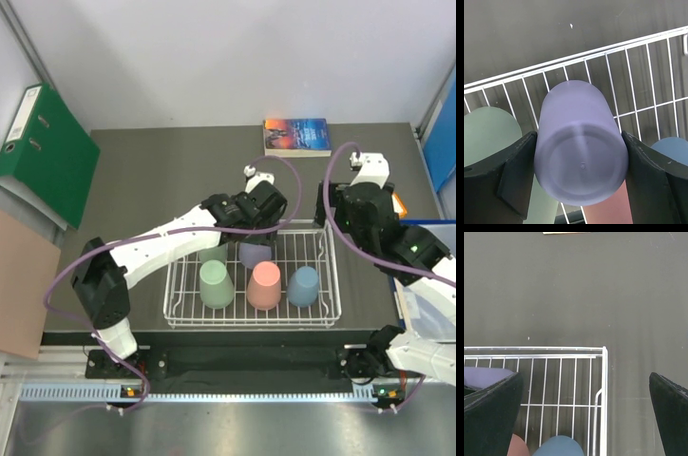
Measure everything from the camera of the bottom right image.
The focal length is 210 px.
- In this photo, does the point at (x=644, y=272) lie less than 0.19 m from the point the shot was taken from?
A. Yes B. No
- B
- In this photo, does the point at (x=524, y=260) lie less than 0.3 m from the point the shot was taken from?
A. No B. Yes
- A
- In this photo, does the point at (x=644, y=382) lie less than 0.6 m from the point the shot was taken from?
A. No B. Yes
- B
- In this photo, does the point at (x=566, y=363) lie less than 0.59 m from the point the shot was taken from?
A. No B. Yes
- B
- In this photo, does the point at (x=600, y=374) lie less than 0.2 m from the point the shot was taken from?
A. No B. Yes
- A
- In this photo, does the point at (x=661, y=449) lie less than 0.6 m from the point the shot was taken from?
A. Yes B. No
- A
